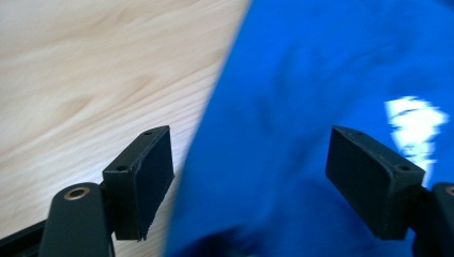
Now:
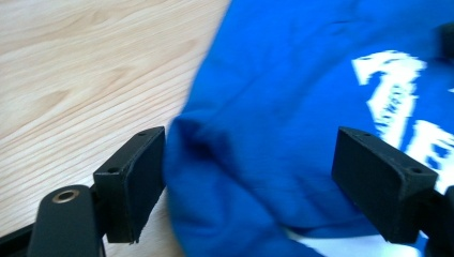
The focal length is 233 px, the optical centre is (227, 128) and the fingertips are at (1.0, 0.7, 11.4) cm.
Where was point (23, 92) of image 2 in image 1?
[45, 97]
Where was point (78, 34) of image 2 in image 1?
[103, 36]
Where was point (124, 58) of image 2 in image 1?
[149, 65]
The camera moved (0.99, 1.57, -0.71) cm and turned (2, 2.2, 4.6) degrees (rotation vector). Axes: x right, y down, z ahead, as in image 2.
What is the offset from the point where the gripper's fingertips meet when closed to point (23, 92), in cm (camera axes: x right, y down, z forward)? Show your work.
In image 1: (45, 97)
Lens distortion: small
With the camera's turn undone = (45, 97) rotated by (-2, -2.2, -4.6) degrees = (29, 120)
Shift in y = 120 − 92 = 28 px
Pixels from centre = 120 − 128 = -8 px
Depth = (focal length × move down − pixels from centre × move ahead) / shift = (233 × 1.57 − (-8) × (-0.71)) / 28 = (365.81 − 5.68) / 28 = 360.13 / 28 = 12.9 cm
Right of the camera = (x − centre x) × depth / focal length = (23 − 227) × 12.9 / 233 = -11.3 cm
Down from the camera = (y − centre y) × depth / focal length = (92 − 128) × 12.9 / 233 = -2.0 cm
Offset = (right, down, depth) − fingertips = (-11.3, -2.0, 12.9) − (1.0, 0.7, 11.4) = (-12.3, -2.7, 1.5) cm
Would closing now pinch that exact spot? no
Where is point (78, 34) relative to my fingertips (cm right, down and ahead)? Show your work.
In image 1: (103, 36)
Lens distortion: small
With the camera's turn undone = (103, 36) rotated by (-2, -2.2, -4.6) degrees = (86, 54)
Shift in y = 54 − 34 = 20 px
Pixels from centre = 54 − 128 = -74 px
Depth = (focal length × move down − pixels from centre × move ahead) / shift = (233 × 1.57 − (-74) × (-0.71)) / 20 = (365.81 − 52.54) / 20 = 313.27 / 20 = 15.7 cm
Right of the camera = (x − centre x) × depth / focal length = (78 − 227) × 15.7 / 233 = -10.0 cm
Down from the camera = (y − centre y) × depth / focal length = (34 − 128) × 15.7 / 233 = -6.3 cm
Offset = (right, down, depth) − fingertips = (-10.0, -6.3, 15.7) − (1.0, 0.7, 11.4) = (-11.0, -7.0, 4.3) cm
Would closing now pinch that exact spot? no
